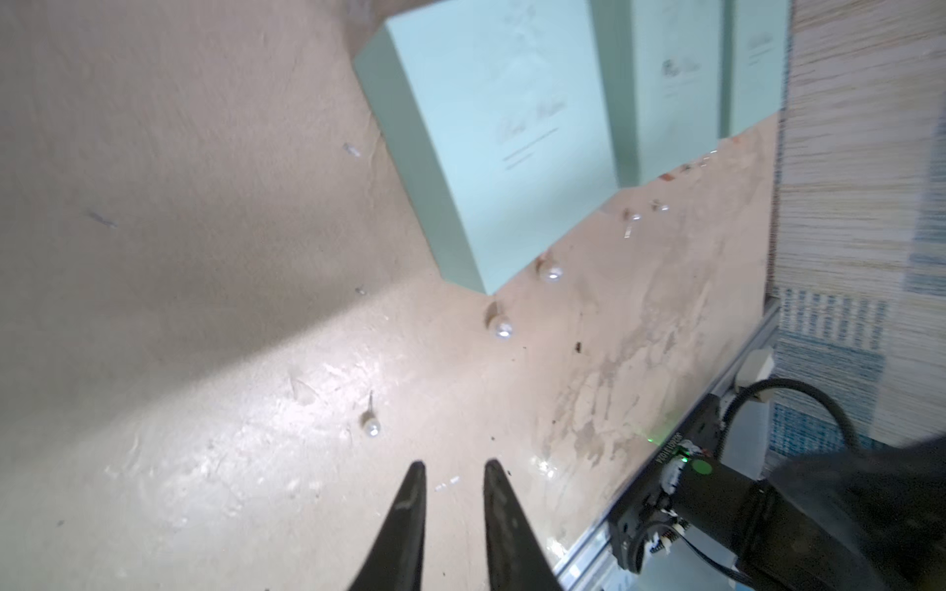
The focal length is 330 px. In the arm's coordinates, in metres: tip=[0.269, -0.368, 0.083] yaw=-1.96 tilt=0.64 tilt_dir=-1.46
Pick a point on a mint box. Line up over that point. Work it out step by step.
Mint box: at (512, 128)
Spot straight below the gripper: (379, 384)
Gap right in the picture ≈ 0.041 m
Gap up in the picture ≈ 0.099 m
Picture right, in the arm's axes = (cos(yaw), sin(yaw)) = (cos(-1.96), sin(-1.96)) = (-0.379, -0.925)
Picture up, in the arm's axes = (-sin(yaw), cos(yaw)) = (0.925, -0.379)
Move = gap right × picture right + gap up × picture up = 0.041 × (-0.379, -0.925) + 0.099 × (0.925, -0.379) = (0.076, -0.075) m
New position = tip + move = (0.269, -0.368) + (0.076, -0.075) = (0.345, -0.443) m
Distance to move = √(0.076² + (-0.075)²) = 0.107 m
Lined up already (within 0.02 m)? 0.107 ≥ 0.02, so no
